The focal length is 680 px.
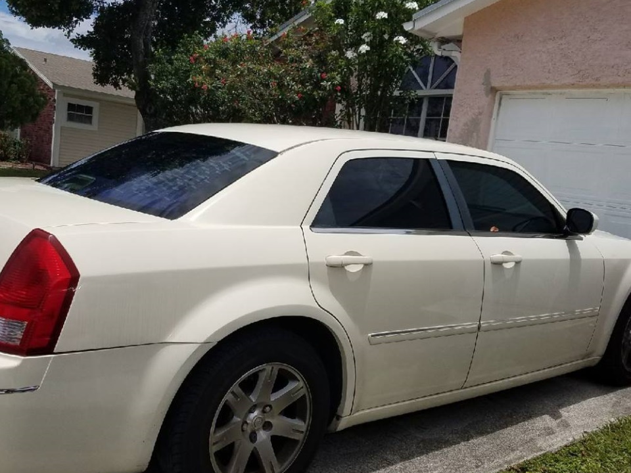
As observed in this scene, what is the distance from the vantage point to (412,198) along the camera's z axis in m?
3.44

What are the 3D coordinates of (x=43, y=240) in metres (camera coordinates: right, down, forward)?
(-0.91, 0.01, 2.26)

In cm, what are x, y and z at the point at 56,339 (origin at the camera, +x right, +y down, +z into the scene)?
(-84, 34, 220)

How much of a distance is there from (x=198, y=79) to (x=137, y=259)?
840 centimetres

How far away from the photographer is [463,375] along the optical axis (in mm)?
3582

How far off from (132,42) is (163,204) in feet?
46.6

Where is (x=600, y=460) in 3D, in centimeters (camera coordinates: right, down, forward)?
(148, 117, 360)

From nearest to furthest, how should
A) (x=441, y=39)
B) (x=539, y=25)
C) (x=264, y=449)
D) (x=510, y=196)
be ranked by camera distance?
1. (x=264, y=449)
2. (x=510, y=196)
3. (x=539, y=25)
4. (x=441, y=39)

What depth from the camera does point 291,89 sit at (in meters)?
10.2

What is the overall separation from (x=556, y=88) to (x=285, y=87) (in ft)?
13.3

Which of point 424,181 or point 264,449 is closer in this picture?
point 264,449

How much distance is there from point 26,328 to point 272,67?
28.2ft

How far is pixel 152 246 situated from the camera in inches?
95.3

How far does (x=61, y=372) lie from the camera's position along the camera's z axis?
87.1 inches

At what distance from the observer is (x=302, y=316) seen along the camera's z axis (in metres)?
2.77

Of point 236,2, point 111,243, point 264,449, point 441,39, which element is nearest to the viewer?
point 111,243

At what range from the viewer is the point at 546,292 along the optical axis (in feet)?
12.9

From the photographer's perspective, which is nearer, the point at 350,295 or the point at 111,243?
the point at 111,243

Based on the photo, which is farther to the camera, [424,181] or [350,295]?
[424,181]

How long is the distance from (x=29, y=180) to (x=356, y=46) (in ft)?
24.0

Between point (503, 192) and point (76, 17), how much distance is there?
14.2m

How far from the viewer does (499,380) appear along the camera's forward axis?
12.7 ft

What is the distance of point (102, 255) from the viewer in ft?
7.54
